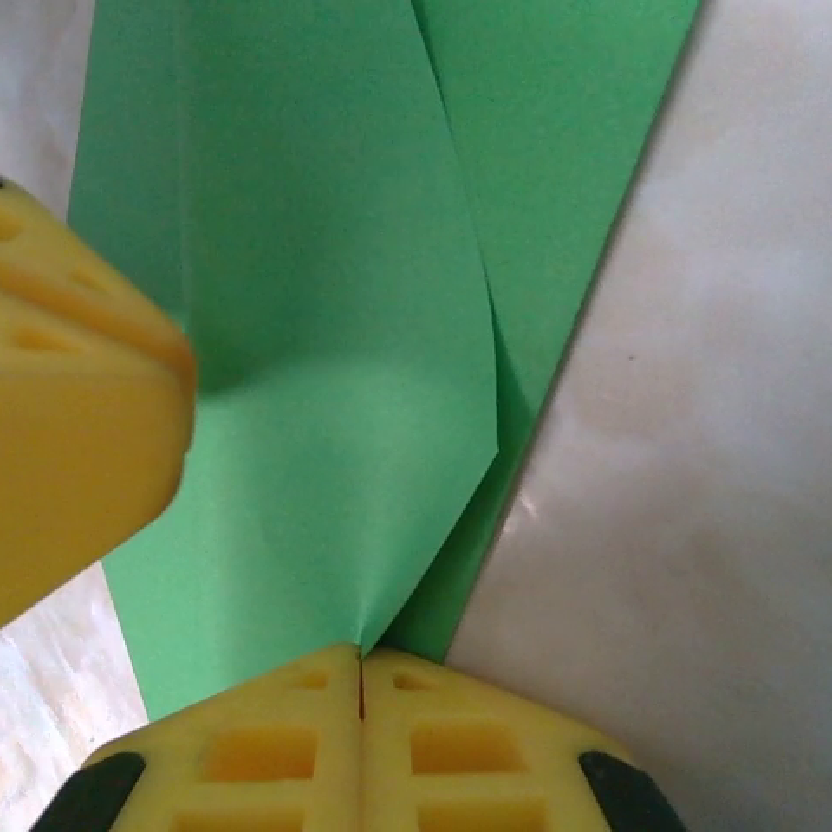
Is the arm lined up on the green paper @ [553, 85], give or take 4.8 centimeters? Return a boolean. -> false
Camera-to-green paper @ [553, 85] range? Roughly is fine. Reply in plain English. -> From the viewpoint of this photo, the green paper @ [553, 85] is 7 centimeters away.
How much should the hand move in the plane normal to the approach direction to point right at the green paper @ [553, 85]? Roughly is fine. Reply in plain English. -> To center the green paper @ [553, 85] on the tool axis, the gripper moves 2 centimeters right and 7 centimeters up.
